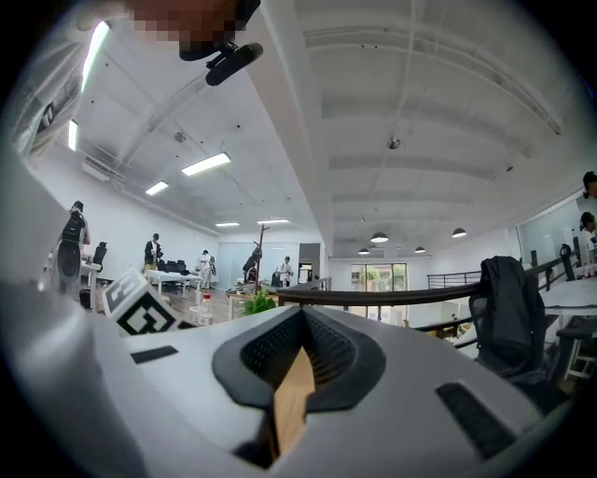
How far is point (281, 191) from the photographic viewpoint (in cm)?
460.3

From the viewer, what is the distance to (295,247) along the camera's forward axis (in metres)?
6.126

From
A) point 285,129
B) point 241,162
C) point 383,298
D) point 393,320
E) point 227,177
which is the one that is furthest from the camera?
point 393,320

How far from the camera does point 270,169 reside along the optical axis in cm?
356.0

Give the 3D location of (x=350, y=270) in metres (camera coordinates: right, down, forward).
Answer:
(2.485, 1.627, 6.921)

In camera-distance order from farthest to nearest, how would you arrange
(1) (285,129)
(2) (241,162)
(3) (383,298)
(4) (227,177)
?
(4) (227,177), (2) (241,162), (1) (285,129), (3) (383,298)

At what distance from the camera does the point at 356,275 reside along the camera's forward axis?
6.756 meters

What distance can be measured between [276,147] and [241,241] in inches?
194.71

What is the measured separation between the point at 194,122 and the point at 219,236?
5809 millimetres

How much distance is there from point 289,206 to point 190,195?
4.137 meters

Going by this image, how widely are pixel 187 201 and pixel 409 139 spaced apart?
7.736m

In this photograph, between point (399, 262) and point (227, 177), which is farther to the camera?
point (399, 262)

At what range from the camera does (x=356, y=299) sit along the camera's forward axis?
0.740 m

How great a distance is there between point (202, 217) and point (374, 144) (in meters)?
6.980

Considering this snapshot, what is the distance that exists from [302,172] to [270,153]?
6.993 ft

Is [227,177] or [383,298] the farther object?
[227,177]

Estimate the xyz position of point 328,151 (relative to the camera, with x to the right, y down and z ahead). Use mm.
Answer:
(625, -1991, 2924)

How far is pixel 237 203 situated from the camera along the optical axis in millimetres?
5451

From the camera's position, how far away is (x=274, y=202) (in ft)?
17.488

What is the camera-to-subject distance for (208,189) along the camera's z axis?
441.4 centimetres

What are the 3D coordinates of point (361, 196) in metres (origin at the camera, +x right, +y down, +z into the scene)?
(2.048, -1.434, 4.528)

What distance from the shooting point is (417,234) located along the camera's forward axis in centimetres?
634.7

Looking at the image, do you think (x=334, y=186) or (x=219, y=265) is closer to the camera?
(x=334, y=186)
